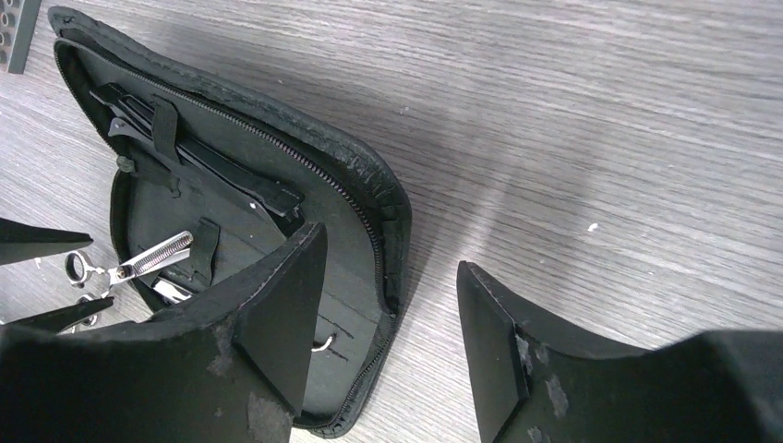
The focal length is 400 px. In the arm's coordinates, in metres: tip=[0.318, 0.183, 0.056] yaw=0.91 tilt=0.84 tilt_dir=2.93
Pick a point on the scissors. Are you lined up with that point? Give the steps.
Scissors: pixel (170, 251)
Where the gripper would land, going straight down: (397, 261)
Gap right in the image: about -0.168 m
Gap up in the image: about -0.017 m (as if seen from straight overhead; perspective puts the point's pixel above the landing spot)
Image right, in the arm's axes = (cos(yaw), sin(yaw)) = (cos(0.91), sin(0.91)) = (0.614, 0.790)
Image up, in the arm's axes = (-sin(yaw), cos(yaw)) = (-0.790, 0.614)
Move = gap right * image right + gap up * image up = -0.168 * (0.614, 0.790) + (-0.017) * (-0.790, 0.614) = (-0.090, -0.143) m
New position = tip + move = (0.318, 0.183) + (-0.090, -0.143) = (0.228, 0.040) m
Distance to move = sqrt((-0.090)^2 + (-0.143)^2) = 0.169 m
Lined up (within 0.02 m)? 0.169 >= 0.02, so no
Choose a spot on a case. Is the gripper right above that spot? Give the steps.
Case: pixel (283, 148)
Where the gripper would land, going straight down: (397, 261)
Gap right in the image: about -0.034 m
Gap up in the image: about 0.043 m
Image right, in the arm's axes = (cos(yaw), sin(yaw)) = (cos(0.91), sin(0.91)) = (0.614, 0.790)
Image up, in the arm's axes = (-sin(yaw), cos(yaw)) = (-0.790, 0.614)
Move = gap right * image right + gap up * image up = -0.034 * (0.614, 0.790) + 0.043 * (-0.790, 0.614) = (-0.055, 0.000) m
New position = tip + move = (0.318, 0.183) + (-0.055, 0.000) = (0.263, 0.183) m
Distance to move = sqrt((-0.055)^2 + 0.000^2) = 0.055 m
Lined up (within 0.02 m)? 0.055 >= 0.02, so no
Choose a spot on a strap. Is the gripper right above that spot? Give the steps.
Strap: pixel (208, 231)
Where the gripper would land, going straight down: (397, 261)
Gap right in the image: about -0.139 m
Gap up in the image: about -0.003 m
Image right, in the arm's axes = (cos(yaw), sin(yaw)) = (cos(0.91), sin(0.91)) = (0.614, 0.790)
Image up, in the arm's axes = (-sin(yaw), cos(yaw)) = (-0.790, 0.614)
Move = gap right * image right + gap up * image up = -0.139 * (0.614, 0.790) + (-0.003) * (-0.790, 0.614) = (-0.083, -0.112) m
New position = tip + move = (0.318, 0.183) + (-0.083, -0.112) = (0.235, 0.071) m
Distance to move = sqrt((-0.083)^2 + (-0.112)^2) = 0.139 m
Lined up (within 0.02 m)? 0.139 >= 0.02, so no
